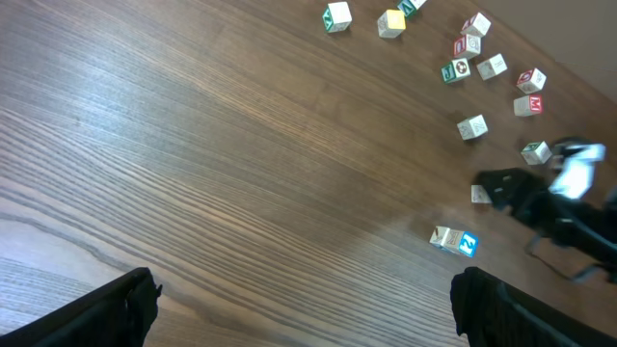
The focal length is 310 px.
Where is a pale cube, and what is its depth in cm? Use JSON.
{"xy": [337, 14], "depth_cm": 45.5}
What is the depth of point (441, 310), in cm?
49.7
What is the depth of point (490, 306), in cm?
8.0
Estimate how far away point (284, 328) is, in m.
0.426
